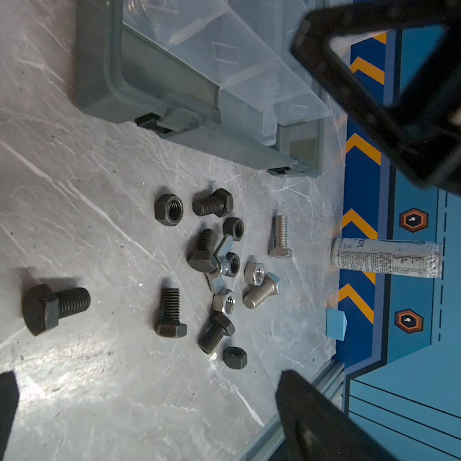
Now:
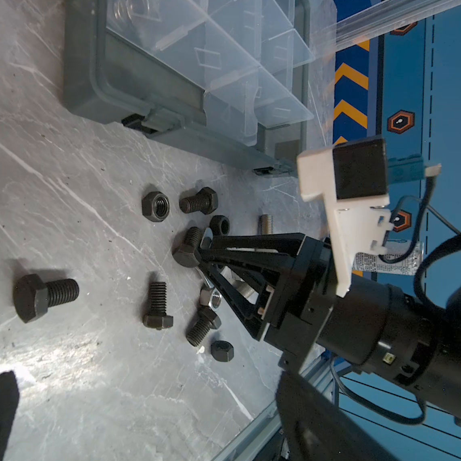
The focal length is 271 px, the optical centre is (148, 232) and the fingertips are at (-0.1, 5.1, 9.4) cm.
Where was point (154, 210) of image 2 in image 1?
[168, 214]
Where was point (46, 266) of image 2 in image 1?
[56, 275]
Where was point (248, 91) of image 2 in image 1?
[267, 88]
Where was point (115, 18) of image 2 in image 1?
[128, 10]
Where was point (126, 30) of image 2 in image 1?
[139, 23]
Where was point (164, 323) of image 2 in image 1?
[178, 332]
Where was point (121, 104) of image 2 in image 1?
[137, 103]
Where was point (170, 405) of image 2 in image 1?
[182, 414]
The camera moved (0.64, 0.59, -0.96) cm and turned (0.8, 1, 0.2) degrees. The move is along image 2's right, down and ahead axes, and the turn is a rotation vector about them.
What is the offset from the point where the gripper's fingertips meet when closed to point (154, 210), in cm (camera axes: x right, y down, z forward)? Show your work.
Same point in image 1: (168, 214)
Lens distortion: small
Without the rotation = (168, 214) rotated by (-0.8, -1, -0.2) degrees = (163, 218)
Shift in x = 163 - 154 = 9 px, too small to triangulate
Estimated depth ≈ 21.5 cm
Right of the camera = (x - centre x) · depth / focal length = (154 - 148) · 21.5 / 271 = 0.5 cm
Down from the camera = (y - centre y) · depth / focal length = (210 - 232) · 21.5 / 271 = -1.7 cm
From the fingertips = (right, down, depth) - fingertips = (0.5, -1.7, 21.5) - (-0.1, 5.1, 9.4) = (0.6, -6.8, 12.1) cm
Is that point where the fingertips would close? no
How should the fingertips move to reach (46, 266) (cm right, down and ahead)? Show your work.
Same point in image 1: (56, 275)
Lens distortion: small
Without the rotation = (56, 275) rotated by (-0.8, -1, -0.2) degrees = (51, 279)
Shift in y = 279 - 266 = 13 px
Pixels from centre = 279 - 232 = 47 px
Depth = (focal length · move down - pixels from centre · move ahead) / shift = (271 · 0.59 - 47 · (-0.96)) / 13 = (159.89 - (-45.12)) / 13 = 205.01 / 13 = 15.8 cm
Right of the camera = (x - centre x) · depth / focal length = (46 - 148) · 15.8 / 271 = -5.9 cm
Down from the camera = (y - centre y) · depth / focal length = (266 - 232) · 15.8 / 271 = 2.0 cm
From the fingertips = (right, down, depth) - fingertips = (-5.9, 2.0, 15.8) - (-0.1, 5.1, 9.4) = (-5.8, -3.1, 6.4) cm
Is that point where the fingertips would close? no
